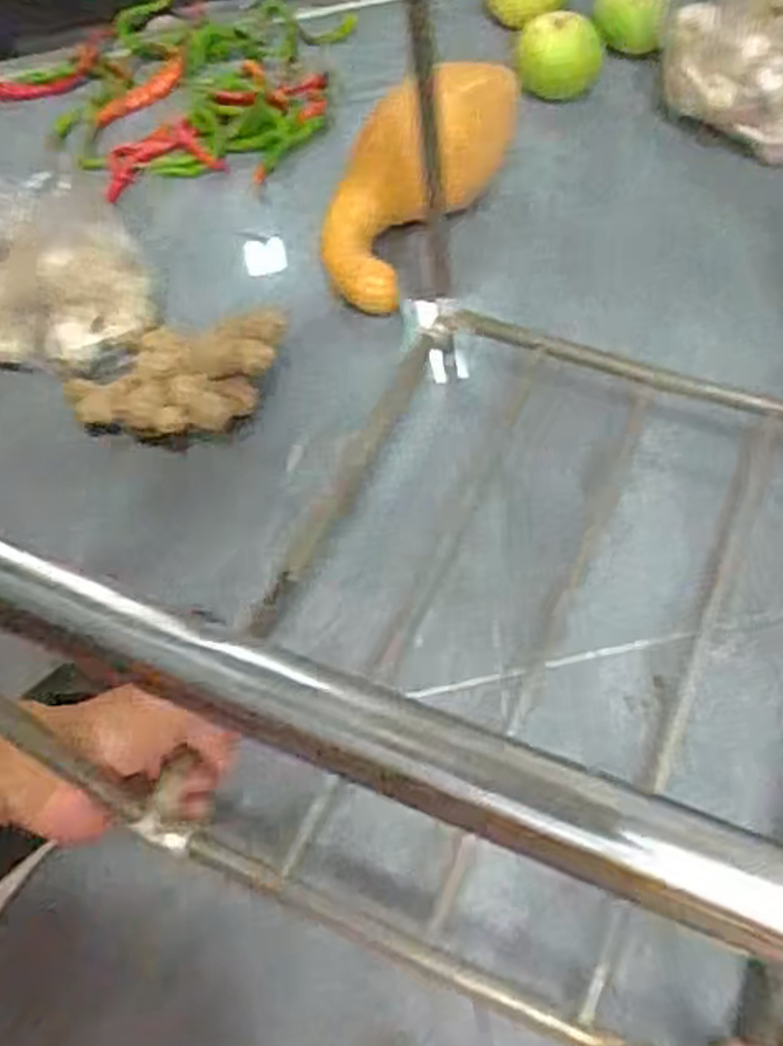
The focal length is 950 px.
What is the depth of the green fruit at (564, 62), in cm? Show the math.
Endpoints: (559, 10), (559, 103)
True size ≈ 9.1 cm
Apparent size = 103 - 10 = 93 px
Distance from the camera = focal length · true size / apparent size = 950 · 9.1 / 93 = 93.0 cm
